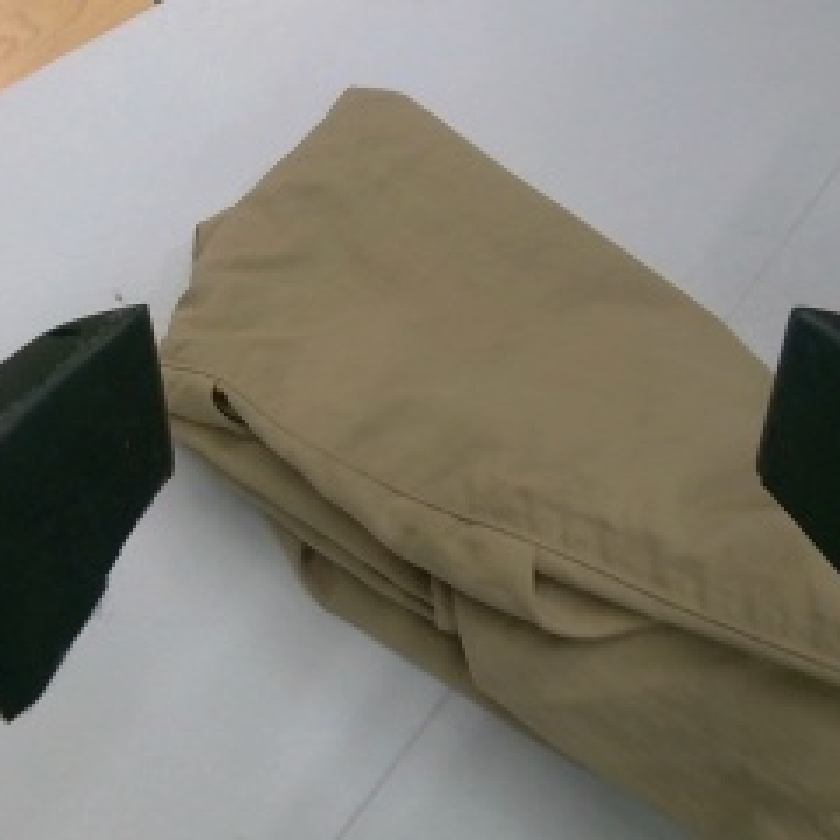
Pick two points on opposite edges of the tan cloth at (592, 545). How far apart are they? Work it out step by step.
Actual span ~ 12.1 cm
Edges: (484, 699), (734, 345)
Span in the image = sqrt((734 - 484)**2 + (699 - 345)**2) = 433 px
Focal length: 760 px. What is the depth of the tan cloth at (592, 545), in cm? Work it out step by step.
Depth = focal length * actual span / span in the image = 760 * 12.1 / 433 = 21.2 cm
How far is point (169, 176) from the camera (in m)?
0.310
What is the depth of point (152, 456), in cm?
9.9
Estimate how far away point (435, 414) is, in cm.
20.4
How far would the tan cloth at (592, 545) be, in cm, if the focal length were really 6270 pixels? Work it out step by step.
Depth = focal length * actual span / span in the image = 6270 * 12.1 / 433 = 175.2 cm
